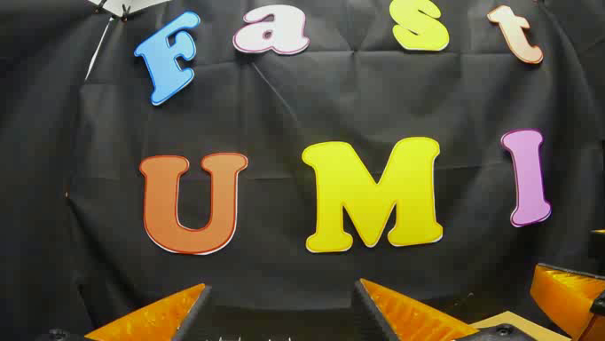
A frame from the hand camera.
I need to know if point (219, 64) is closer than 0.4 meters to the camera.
No.
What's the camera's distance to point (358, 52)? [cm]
67.8 centimeters.
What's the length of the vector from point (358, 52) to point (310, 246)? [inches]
22.2 inches.
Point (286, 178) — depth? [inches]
24.9 inches.
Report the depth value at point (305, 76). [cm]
67.5 centimeters.
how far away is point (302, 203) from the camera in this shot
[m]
0.622 meters.
